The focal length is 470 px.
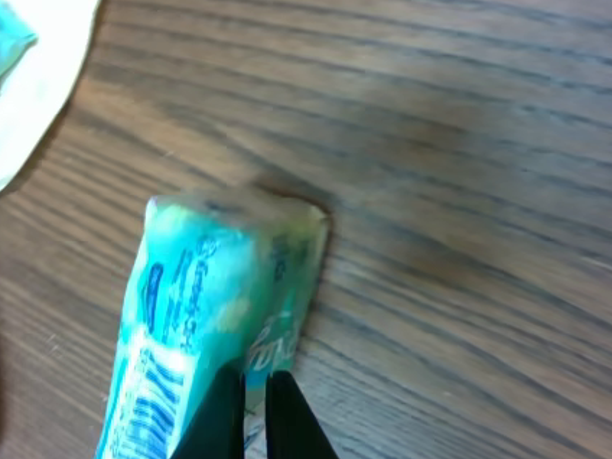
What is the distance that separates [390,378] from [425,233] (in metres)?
0.043

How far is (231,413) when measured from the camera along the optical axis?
73mm

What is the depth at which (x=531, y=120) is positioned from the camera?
11.9cm

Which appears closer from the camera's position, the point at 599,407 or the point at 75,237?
the point at 599,407

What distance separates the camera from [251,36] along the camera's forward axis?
133mm

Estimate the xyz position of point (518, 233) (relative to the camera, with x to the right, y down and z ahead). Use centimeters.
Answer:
(5.4, 0.1, 12.3)

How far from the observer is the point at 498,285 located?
0.126 meters

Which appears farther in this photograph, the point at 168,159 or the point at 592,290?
the point at 168,159

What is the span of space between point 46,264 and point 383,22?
0.138 meters

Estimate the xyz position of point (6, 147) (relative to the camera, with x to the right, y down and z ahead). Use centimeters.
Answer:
(-9.8, -2.7, 14.5)

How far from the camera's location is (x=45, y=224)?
0.160 m

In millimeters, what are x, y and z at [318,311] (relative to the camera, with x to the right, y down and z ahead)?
(3, 24, 139)

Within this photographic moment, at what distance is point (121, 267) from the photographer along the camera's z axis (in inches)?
6.07

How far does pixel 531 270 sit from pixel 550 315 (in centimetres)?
1.2

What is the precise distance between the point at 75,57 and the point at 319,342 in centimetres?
11.9

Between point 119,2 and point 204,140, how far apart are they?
53 millimetres

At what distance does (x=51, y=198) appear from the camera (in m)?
0.158

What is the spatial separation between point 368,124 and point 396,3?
3.2 cm

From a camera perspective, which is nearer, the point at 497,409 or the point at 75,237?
the point at 497,409

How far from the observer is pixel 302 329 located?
14.1 cm

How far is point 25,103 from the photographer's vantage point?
0.472ft
